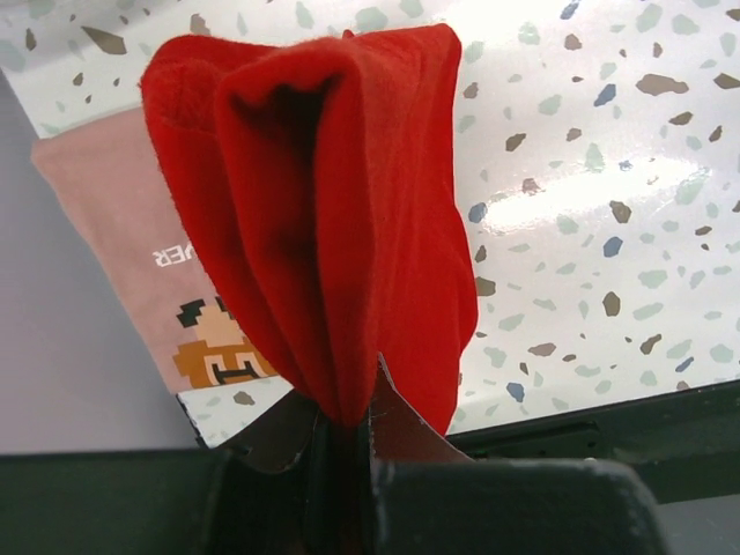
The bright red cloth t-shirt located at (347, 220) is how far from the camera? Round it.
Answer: Approx. 9 centimeters
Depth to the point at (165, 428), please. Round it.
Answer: Approx. 43 centimeters
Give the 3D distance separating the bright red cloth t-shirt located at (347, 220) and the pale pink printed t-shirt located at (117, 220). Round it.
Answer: Approx. 31 centimeters
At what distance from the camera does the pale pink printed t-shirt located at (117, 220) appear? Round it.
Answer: Approx. 33 centimeters
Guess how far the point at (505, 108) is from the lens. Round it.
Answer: Approx. 30 centimeters
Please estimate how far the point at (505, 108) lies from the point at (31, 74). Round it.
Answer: Approx. 34 centimeters
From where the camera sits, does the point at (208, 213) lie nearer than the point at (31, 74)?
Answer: Yes
